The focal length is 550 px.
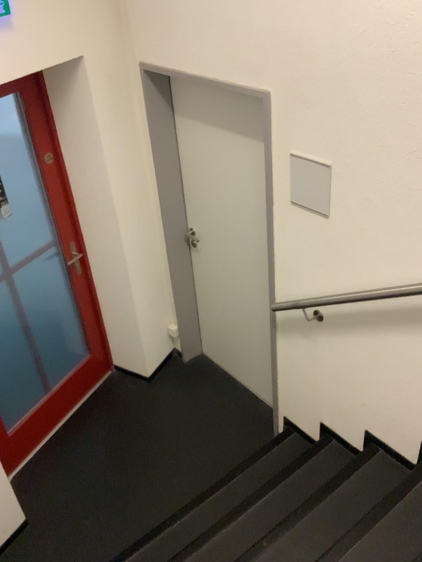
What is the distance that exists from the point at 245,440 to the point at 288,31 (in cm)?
226

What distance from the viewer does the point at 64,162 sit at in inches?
120

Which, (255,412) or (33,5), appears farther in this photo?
(255,412)

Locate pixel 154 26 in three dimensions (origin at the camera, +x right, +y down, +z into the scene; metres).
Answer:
(-0.27, -1.21, 2.59)

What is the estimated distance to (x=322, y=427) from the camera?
2877mm

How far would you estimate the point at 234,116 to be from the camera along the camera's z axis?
102 inches

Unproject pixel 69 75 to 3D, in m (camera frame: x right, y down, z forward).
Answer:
(-0.70, -1.02, 2.73)

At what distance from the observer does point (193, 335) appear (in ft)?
12.7

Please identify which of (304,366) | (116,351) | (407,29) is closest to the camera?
(407,29)

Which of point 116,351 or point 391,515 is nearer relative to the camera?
point 391,515

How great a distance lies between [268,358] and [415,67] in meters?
1.98

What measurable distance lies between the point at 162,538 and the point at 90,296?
153 centimetres

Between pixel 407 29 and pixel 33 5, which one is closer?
pixel 407 29

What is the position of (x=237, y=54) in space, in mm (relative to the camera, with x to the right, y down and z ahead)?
(108, -921, 2221)

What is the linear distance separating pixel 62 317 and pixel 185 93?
1640 mm

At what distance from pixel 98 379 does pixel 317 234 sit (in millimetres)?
2113

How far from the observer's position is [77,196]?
3144 millimetres

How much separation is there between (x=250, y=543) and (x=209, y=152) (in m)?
1.89

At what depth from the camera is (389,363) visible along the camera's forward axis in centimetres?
227

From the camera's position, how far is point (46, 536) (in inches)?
113

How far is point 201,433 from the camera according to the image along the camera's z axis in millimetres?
3354

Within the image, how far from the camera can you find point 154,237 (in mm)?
3463

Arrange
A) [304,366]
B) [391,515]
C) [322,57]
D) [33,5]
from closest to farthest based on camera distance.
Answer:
[322,57], [391,515], [33,5], [304,366]
